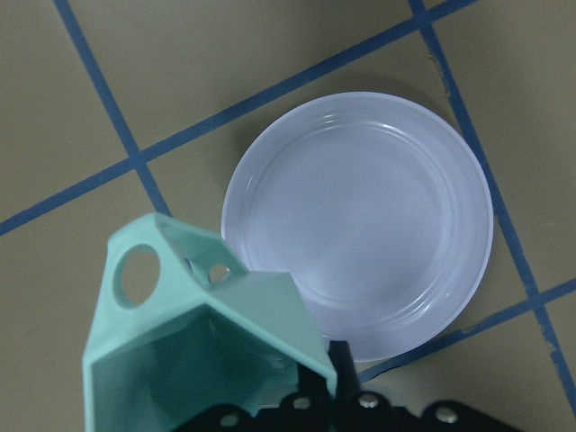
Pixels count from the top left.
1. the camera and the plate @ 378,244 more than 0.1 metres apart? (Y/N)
Y
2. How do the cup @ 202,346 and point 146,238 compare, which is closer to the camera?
point 146,238
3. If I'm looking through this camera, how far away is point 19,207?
33.6 centimetres
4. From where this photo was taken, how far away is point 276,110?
32.2 centimetres
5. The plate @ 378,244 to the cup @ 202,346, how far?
16.7 centimetres
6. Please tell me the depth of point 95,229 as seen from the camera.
33.7 centimetres
